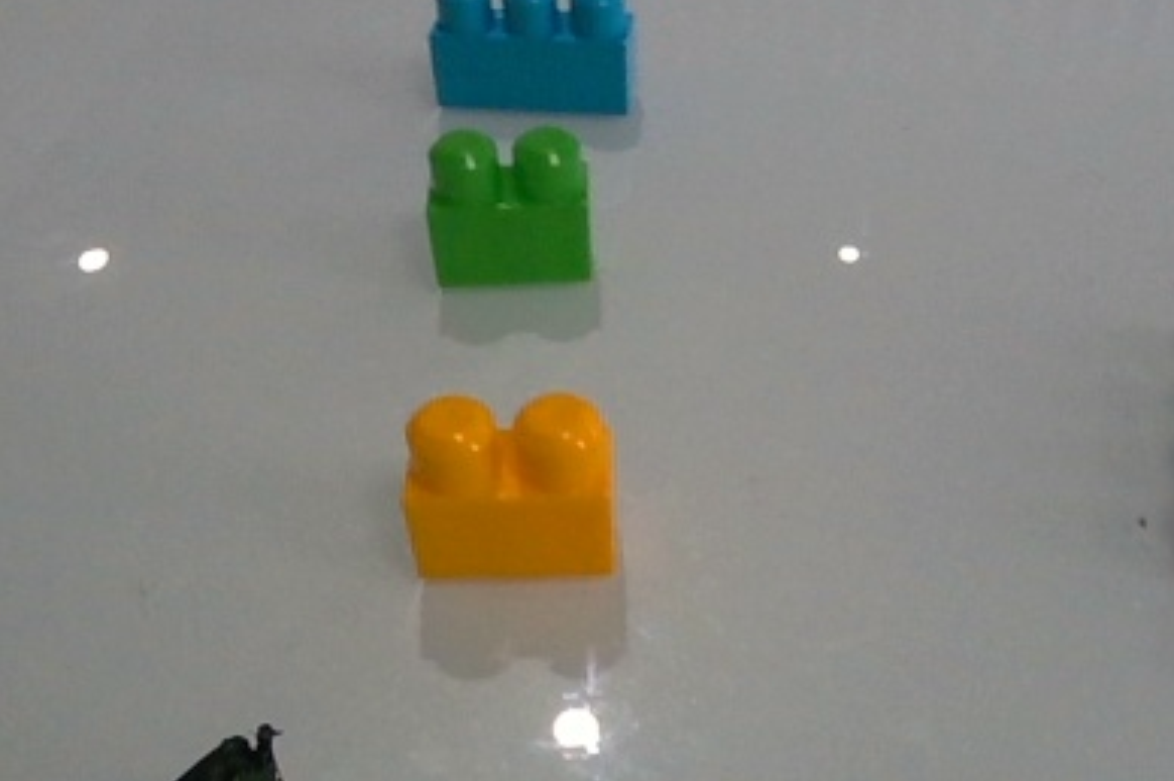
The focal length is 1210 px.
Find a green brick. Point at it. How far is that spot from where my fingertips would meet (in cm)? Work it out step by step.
Where the fingertips would meet: pixel (731, 718), depth: about 10.2 cm
Green brick: pixel (506, 219), depth: about 47.0 cm
Forward = object depth - fingertip depth = 47.0 - 10.2 = 36.8 cm
Right of the fingertips: about -5.5 cm
Down from the fingertips: about -11.6 cm
Total distance = sqrt(forward^2 + right^2 + down^2) = sqrt(36.8^2 + (-5.5)^2 + (-11.6)^2) = 39.0 cm
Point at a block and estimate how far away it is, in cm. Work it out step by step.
Pixel: (512, 504)
Opposite edges: (403, 490), (612, 484)
Size in the image = sqrt((612 - 403)^2 + (490 - 484)^2) = 209 px
Actual size: about 6.2 cm
Distance from the camera = focal length * actual size / size in the image = 1210 * 6.2 / 209 = 35.9 cm
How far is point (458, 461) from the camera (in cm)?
35.2
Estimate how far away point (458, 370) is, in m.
0.463
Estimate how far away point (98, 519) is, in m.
0.416
